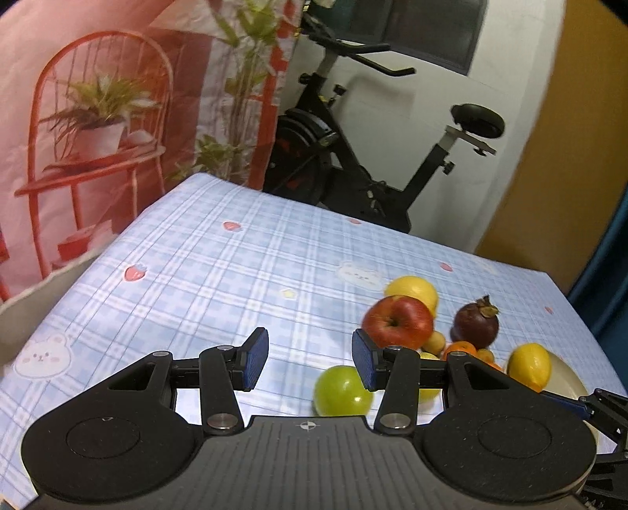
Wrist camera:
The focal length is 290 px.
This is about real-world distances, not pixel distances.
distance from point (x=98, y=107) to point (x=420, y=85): 115.2 centimetres
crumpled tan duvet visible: NO
